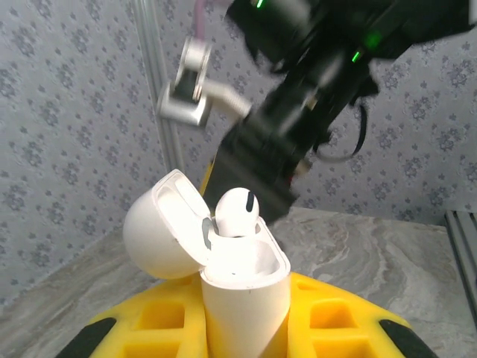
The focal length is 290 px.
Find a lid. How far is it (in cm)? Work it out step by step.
Pixel: (168, 221)
Edge pixels: (141, 197), (201, 268)
Apparent span = sqrt((201 - 141)**2 + (268 - 197)**2) = 93 px
Real span ~ 2.0 cm
Distance = focal length * real span / apparent span = 290 * 2.0 / 93 = 6.2 cm
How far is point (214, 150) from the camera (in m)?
0.854
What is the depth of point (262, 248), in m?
0.071
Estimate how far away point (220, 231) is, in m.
0.078
